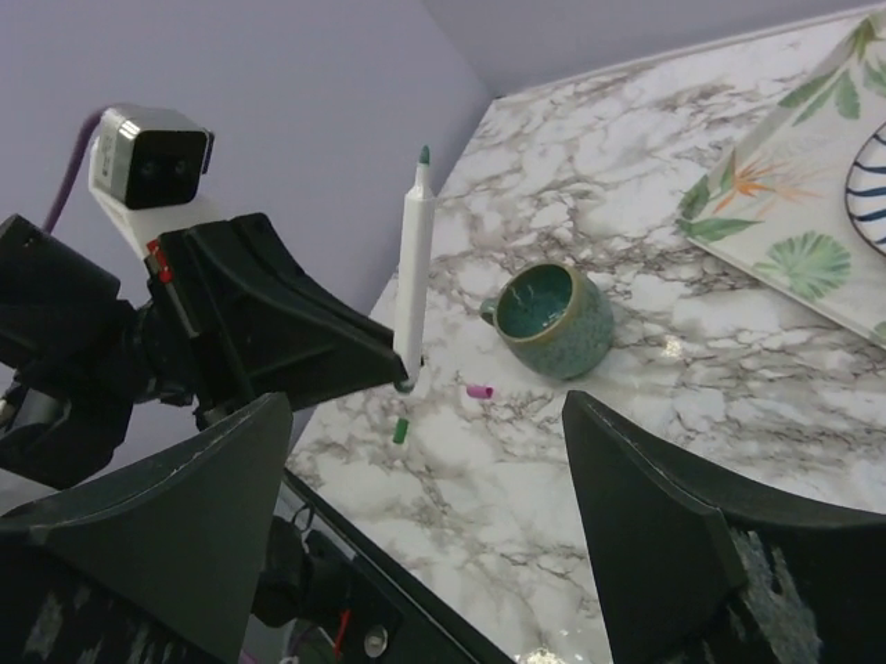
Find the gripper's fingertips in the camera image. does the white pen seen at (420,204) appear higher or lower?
higher
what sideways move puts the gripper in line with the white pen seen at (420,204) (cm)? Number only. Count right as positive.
-0.3
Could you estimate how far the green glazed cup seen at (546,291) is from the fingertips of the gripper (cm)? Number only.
43.5
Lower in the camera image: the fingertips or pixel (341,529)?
pixel (341,529)
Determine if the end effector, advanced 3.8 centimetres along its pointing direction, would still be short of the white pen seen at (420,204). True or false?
true
